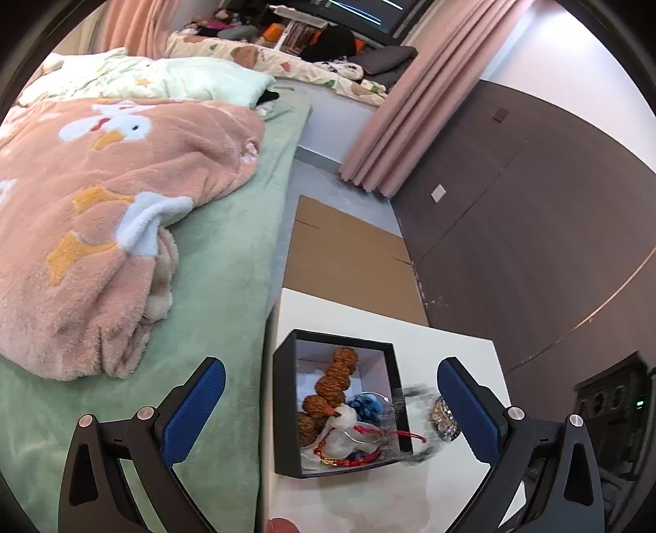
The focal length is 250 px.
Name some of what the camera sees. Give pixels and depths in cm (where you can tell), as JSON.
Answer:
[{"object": "red cord", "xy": [370, 431]}, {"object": "black box", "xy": [283, 410], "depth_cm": 17.0}]

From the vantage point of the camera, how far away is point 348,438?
197 millimetres

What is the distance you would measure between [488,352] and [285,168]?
22.74 inches

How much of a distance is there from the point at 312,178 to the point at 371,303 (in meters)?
0.90

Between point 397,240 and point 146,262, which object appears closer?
point 146,262

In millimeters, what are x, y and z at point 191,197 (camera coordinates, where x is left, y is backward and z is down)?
(167, -259, -106)

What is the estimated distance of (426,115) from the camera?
118.1cm

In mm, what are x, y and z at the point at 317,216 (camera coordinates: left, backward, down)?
(62, -1242, -348)

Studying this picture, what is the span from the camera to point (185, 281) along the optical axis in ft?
0.78

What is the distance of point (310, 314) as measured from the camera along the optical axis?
29.1cm

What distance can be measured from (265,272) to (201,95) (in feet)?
1.73

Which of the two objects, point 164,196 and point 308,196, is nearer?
point 164,196

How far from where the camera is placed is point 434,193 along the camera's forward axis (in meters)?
1.31

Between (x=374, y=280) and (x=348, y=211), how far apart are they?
0.50 meters

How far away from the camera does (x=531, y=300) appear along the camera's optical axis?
0.66 metres

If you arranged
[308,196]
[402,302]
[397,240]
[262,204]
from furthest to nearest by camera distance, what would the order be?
1. [397,240]
2. [308,196]
3. [402,302]
4. [262,204]

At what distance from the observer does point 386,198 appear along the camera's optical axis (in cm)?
179.3

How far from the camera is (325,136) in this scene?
1.44 metres
